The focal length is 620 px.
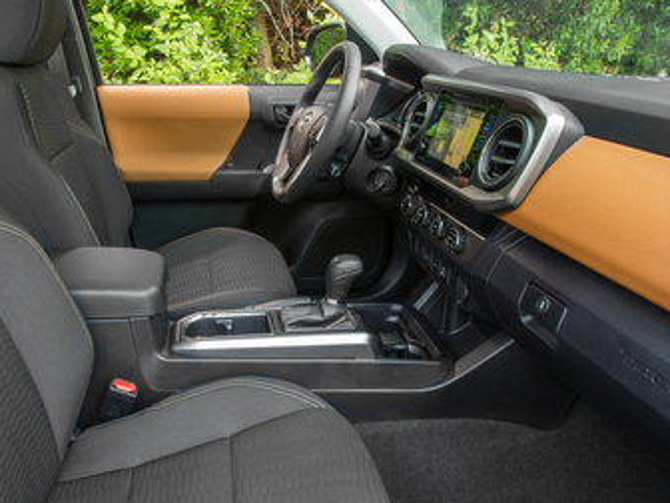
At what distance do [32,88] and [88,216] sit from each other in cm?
36

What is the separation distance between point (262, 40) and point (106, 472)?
294cm

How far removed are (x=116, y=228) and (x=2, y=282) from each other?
973 millimetres

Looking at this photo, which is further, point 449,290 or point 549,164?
point 449,290

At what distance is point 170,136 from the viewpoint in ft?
7.74

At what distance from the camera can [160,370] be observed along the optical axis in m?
1.29

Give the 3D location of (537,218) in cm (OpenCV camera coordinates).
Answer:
(33, -5, 111)

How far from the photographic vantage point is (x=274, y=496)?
89cm

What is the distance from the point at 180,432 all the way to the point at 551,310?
0.67 meters

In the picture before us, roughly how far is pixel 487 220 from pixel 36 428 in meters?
0.94

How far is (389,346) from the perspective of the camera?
1.53 metres

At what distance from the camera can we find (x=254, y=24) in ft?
11.2

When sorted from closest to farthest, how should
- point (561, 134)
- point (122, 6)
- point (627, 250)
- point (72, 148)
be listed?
point (627, 250)
point (561, 134)
point (72, 148)
point (122, 6)

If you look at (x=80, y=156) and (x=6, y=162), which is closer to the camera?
(x=6, y=162)

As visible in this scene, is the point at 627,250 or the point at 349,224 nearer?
the point at 627,250

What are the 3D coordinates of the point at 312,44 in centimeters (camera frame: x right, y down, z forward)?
(-9, -75, 229)

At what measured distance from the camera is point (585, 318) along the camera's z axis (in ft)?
3.39

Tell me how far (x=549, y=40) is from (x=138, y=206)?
1503mm

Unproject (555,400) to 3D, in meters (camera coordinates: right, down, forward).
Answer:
(0.52, 0.36, 1.57)

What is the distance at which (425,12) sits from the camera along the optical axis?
7.07 feet

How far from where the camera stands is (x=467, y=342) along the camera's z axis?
1569 mm

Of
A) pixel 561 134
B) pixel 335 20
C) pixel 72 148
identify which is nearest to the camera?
pixel 561 134

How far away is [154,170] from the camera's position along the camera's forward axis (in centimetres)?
233
